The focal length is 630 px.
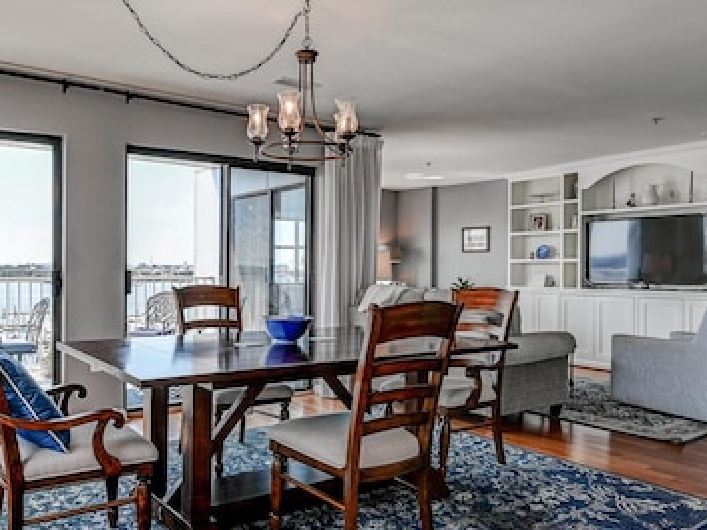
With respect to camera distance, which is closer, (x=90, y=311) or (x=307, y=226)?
(x=90, y=311)

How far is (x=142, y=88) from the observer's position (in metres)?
4.59

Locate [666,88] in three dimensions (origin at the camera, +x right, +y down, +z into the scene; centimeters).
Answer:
(226, -130, 495)

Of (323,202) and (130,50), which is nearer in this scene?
(130,50)

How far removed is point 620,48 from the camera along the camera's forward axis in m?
4.03

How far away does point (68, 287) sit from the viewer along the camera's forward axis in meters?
4.25

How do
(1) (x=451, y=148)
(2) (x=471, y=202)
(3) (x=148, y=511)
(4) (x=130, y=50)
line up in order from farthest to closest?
(2) (x=471, y=202) → (1) (x=451, y=148) → (4) (x=130, y=50) → (3) (x=148, y=511)

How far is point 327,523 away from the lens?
2.81m

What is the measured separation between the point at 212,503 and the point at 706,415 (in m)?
3.85

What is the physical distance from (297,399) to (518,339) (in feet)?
6.39

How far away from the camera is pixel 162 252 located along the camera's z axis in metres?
4.99

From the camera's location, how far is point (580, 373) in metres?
7.38

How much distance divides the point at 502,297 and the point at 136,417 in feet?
8.17

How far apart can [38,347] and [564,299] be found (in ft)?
20.9

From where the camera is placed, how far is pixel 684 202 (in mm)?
7601

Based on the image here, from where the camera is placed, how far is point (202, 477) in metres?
2.48

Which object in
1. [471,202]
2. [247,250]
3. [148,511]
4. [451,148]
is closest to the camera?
[148,511]

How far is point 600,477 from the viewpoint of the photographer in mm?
3682

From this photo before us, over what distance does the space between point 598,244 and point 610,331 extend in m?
1.07

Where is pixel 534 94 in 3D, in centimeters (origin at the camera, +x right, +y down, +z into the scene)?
(136, -132, 506)

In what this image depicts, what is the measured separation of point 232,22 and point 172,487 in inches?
94.7

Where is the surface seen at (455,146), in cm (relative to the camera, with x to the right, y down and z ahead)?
(108, -130, 709)
